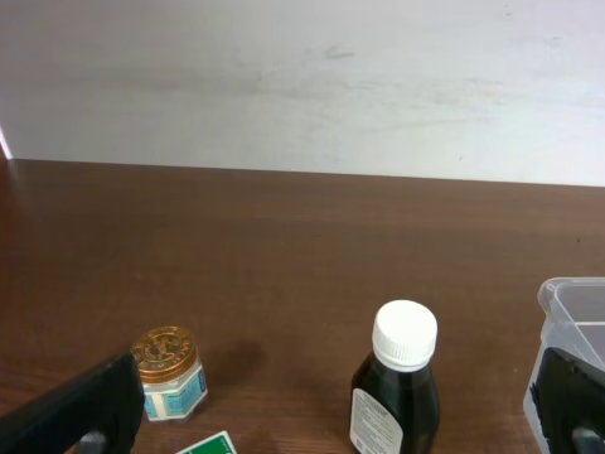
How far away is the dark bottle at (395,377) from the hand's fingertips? 11.0 centimeters
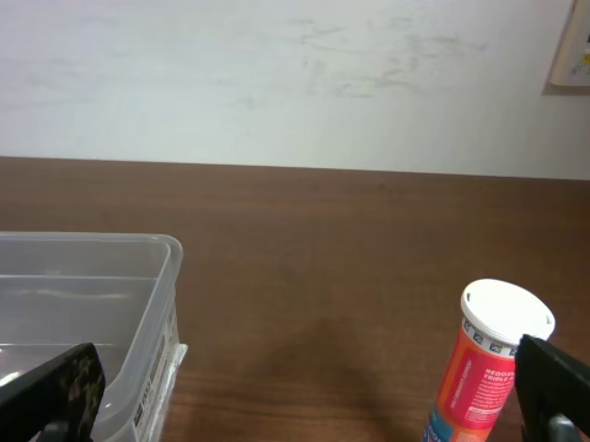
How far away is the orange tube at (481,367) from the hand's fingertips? 10.2 centimeters
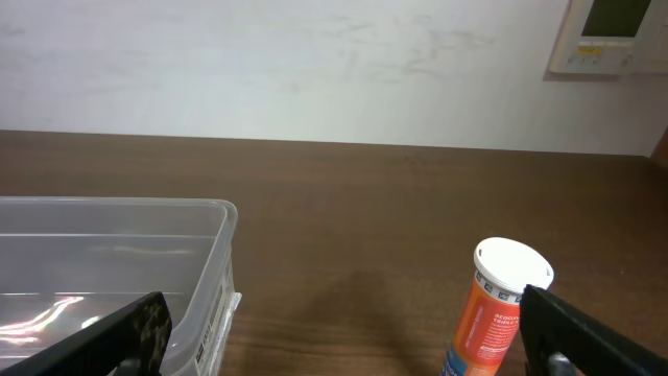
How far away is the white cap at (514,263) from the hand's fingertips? 10.7 centimeters
